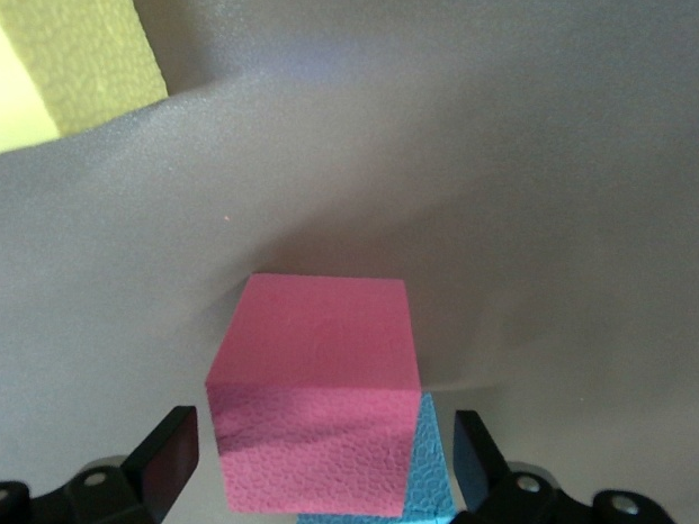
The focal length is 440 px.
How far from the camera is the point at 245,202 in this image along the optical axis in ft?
0.511

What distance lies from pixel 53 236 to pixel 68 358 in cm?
5.9

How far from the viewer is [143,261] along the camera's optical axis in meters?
0.166

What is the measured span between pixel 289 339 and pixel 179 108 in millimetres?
82

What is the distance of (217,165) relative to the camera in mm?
149

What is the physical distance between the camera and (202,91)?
13.8cm

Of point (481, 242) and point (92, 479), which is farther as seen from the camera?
point (481, 242)

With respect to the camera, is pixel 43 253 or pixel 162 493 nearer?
pixel 162 493

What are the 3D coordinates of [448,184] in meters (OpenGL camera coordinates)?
(0.035, 0.027, -0.153)

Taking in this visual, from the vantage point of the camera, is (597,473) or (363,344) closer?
(363,344)

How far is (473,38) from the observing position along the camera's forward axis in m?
0.132

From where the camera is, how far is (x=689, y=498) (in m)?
0.243

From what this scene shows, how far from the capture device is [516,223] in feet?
0.527

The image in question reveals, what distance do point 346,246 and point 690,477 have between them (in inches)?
9.28

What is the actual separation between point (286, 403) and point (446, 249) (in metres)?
0.083

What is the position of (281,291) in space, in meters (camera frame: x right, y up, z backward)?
(-0.024, -0.011, -0.159)

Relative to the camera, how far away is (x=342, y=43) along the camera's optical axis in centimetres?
13.2

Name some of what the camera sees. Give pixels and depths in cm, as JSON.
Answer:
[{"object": "light blue block", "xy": [431, 480], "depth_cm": 16.4}, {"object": "loose pink block", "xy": [317, 389], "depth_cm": 12.0}]
